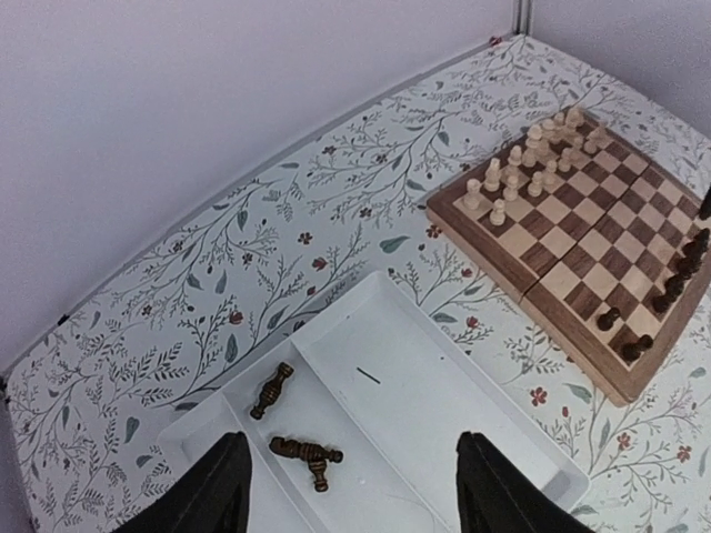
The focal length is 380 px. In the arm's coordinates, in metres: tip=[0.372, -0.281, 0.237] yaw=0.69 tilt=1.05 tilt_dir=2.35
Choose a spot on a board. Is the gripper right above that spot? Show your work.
Board: pixel (583, 249)
Spot straight below the gripper: (394, 476)
Error right in the picture ~ 0.202 m
Error up in the picture ~ 0.185 m
Picture right, in the arm's axes = (cos(yaw), sin(yaw)) = (cos(0.69), sin(0.69)) = (0.771, 0.637)
Picture up, in the arm's axes = (-sin(yaw), cos(yaw)) = (-0.637, 0.771)
Move = error right * picture right + error up * picture up = 0.202 * (0.771, 0.637) + 0.185 * (-0.637, 0.771) = (0.038, 0.271) m
Target = tip + move = (0.372, -0.281) + (0.038, 0.271) = (0.410, -0.010) m
Distance to move = sqrt(0.038**2 + 0.271**2) = 0.274 m
Lined up (within 0.02 m)? 0.274 >= 0.02, so no
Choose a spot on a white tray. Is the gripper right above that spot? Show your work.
White tray: pixel (398, 426)
Spot straight below the gripper: (394, 476)
Error right in the picture ~ 0.004 m
Error up in the picture ~ 0.043 m
Picture right, in the arm's axes = (cos(yaw), sin(yaw)) = (cos(0.69), sin(0.69)) = (0.771, 0.637)
Picture up, in the arm's axes = (-sin(yaw), cos(yaw)) = (-0.637, 0.771)
Move = error right * picture right + error up * picture up = 0.004 * (0.771, 0.637) + 0.043 * (-0.637, 0.771) = (-0.024, 0.036) m
Target = tip + move = (0.372, -0.281) + (-0.024, 0.036) = (0.348, -0.245) m
Distance to move = sqrt((-0.024)**2 + 0.036**2) = 0.043 m
Lined up (within 0.02 m)? 0.043 >= 0.02, so no
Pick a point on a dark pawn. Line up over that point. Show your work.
Dark pawn: pixel (606, 321)
Spot straight below the gripper: (394, 476)
Error right in the picture ~ 0.194 m
Error up in the picture ~ 0.103 m
Picture right, in the arm's axes = (cos(yaw), sin(yaw)) = (cos(0.69), sin(0.69)) = (0.771, 0.637)
Picture up, in the arm's axes = (-sin(yaw), cos(yaw)) = (-0.637, 0.771)
Move = error right * picture right + error up * picture up = 0.194 * (0.771, 0.637) + 0.103 * (-0.637, 0.771) = (0.084, 0.203) m
Target = tip + move = (0.372, -0.281) + (0.084, 0.203) = (0.456, -0.078) m
Distance to move = sqrt(0.084**2 + 0.203**2) = 0.220 m
Already lined up (within 0.02 m)? 0.220 >= 0.02, so no
